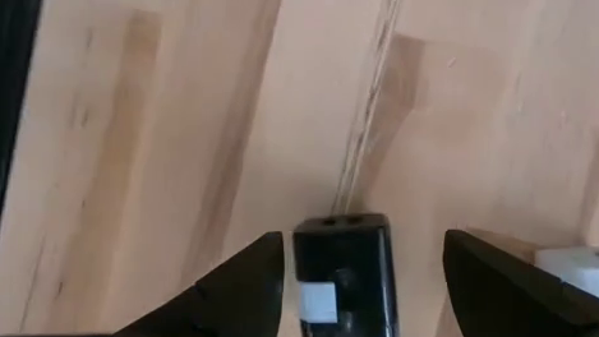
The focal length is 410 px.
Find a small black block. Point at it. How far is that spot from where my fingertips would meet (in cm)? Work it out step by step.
Where the fingertips would meet: pixel (375, 247), depth ≈ 10.9 cm
Small black block: pixel (345, 284), depth ≈ 13.1 cm
Forward = object depth − fingertip depth = 13.1 − 10.9 = 2.2 cm
Right of the fingertips ≈ -0.7 cm
Down from the fingertips ≈ 1.5 cm
Total distance = √(forward² + right² + down²) = √(2.2² + (-0.7)² + 1.5²) = 2.8 cm
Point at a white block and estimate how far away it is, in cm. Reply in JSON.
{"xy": [598, 278], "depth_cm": 12.6}
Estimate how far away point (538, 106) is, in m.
0.153
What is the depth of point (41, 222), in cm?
17.1
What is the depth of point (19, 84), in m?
0.169
